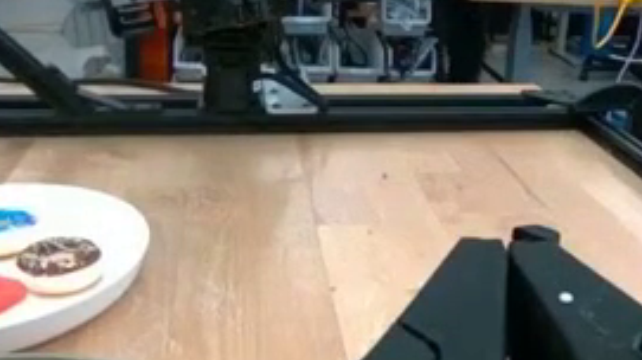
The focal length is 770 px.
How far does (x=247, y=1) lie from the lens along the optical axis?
552mm

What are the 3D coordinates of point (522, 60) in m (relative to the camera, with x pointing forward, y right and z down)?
(2.562, 0.699, -0.412)

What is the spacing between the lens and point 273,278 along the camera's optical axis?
0.489m

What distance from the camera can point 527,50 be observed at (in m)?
2.541

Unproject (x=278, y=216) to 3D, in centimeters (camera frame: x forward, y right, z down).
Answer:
(57.1, -2.8, 2.6)

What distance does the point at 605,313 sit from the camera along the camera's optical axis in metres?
0.075

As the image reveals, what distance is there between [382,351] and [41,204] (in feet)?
1.658

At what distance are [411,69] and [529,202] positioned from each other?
67.89 inches

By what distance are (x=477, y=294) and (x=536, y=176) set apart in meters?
0.592

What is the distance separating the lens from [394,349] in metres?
0.071

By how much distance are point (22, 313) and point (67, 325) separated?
0.91 inches

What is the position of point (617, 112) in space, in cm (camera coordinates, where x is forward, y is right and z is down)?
(76.6, 31.1, -7.0)

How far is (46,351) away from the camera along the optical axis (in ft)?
1.368

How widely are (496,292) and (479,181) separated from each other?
1.860 feet

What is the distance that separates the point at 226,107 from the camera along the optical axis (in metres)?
0.743

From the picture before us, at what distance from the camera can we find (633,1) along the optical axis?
2.210 m

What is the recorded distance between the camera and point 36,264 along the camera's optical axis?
18.36 inches

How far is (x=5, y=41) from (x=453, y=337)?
0.695 m
